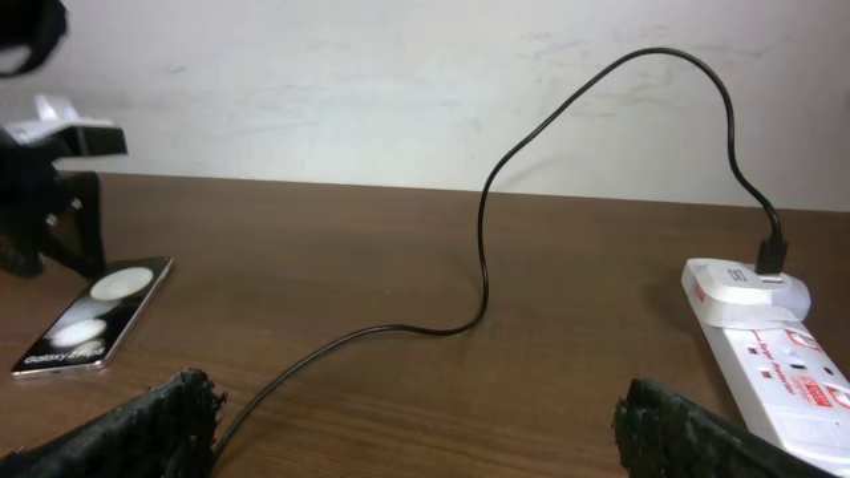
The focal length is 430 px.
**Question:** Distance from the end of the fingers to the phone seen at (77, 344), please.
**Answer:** 40 centimeters

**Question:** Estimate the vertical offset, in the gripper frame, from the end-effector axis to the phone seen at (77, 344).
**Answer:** down: 16 centimeters

